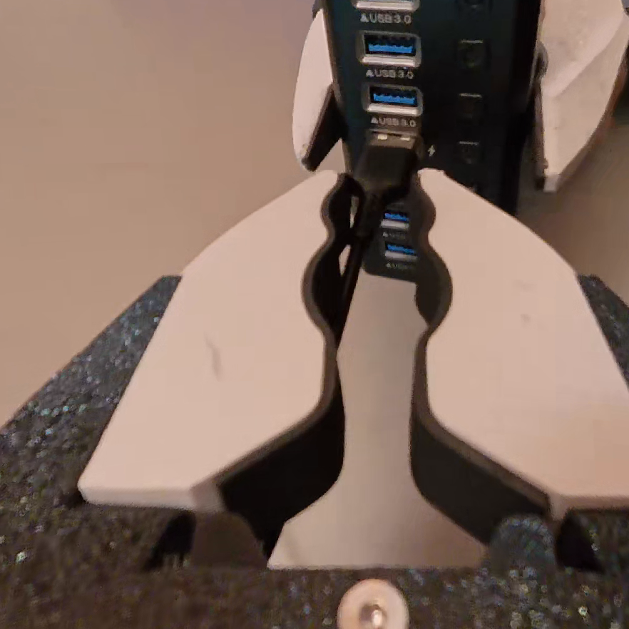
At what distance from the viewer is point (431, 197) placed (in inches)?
4.30

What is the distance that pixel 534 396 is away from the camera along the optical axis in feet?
0.24

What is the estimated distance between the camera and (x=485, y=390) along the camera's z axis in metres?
0.07

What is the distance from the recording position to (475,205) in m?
0.11

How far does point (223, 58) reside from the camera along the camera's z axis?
1.066 feet

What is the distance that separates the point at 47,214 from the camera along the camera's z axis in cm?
30.8

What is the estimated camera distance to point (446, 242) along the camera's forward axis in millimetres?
99
